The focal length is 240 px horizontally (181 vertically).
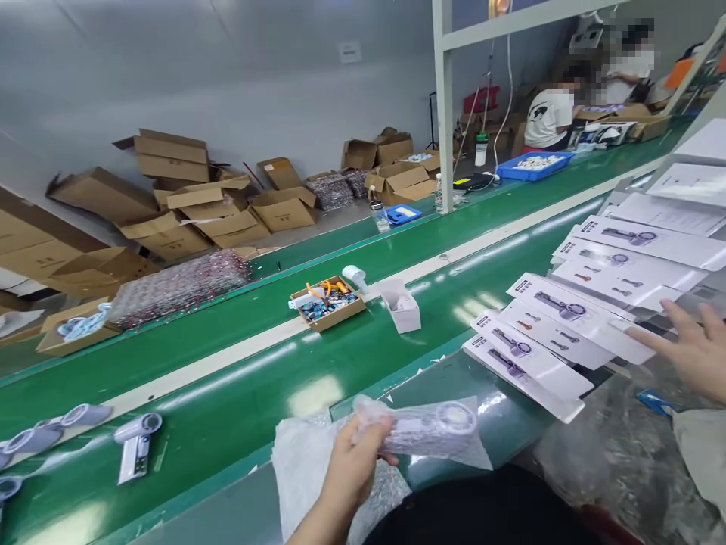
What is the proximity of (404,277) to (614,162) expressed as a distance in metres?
2.26

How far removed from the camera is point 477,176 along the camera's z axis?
145.4 cm

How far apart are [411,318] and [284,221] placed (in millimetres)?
2653

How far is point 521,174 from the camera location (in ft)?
4.63

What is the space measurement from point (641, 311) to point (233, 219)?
3.17 m

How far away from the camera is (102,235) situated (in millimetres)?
3192

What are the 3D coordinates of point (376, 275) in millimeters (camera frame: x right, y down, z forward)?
(94, 22, 1481)

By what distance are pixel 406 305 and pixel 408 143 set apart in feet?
14.29

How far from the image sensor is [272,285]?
3.966 feet

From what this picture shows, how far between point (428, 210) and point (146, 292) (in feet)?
4.58

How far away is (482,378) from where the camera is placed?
0.56 m

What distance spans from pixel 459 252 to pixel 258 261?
93.9 centimetres

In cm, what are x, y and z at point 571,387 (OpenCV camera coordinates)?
(41.0, 30.1, 41.6)

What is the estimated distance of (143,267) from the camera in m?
2.58

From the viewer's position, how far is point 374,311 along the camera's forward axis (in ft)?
2.87

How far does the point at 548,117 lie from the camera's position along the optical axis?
7.013 feet

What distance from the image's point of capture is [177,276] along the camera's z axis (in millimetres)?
1148

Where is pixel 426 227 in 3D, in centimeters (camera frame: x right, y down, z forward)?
(37.9, -35.4, 135.4)
